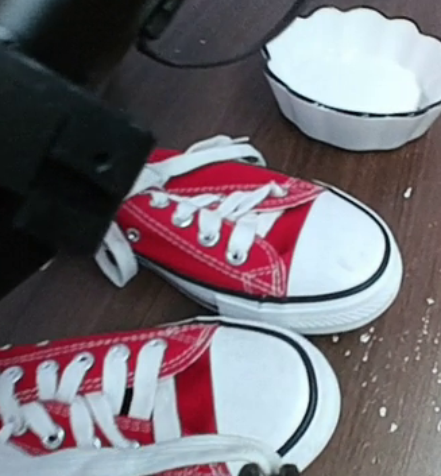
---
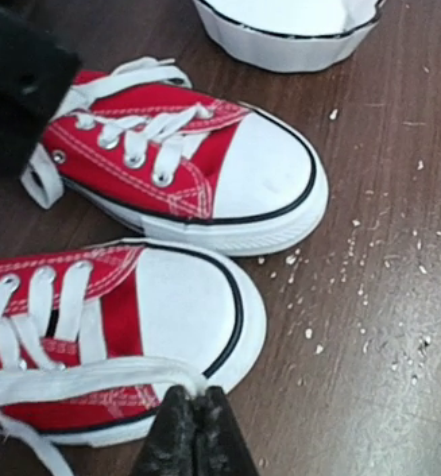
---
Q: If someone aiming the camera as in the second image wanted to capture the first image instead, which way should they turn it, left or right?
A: left
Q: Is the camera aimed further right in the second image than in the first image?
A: yes
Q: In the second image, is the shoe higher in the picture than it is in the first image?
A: yes
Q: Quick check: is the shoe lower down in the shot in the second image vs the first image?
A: no
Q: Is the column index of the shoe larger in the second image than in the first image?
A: no
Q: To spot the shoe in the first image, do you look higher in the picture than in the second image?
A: no
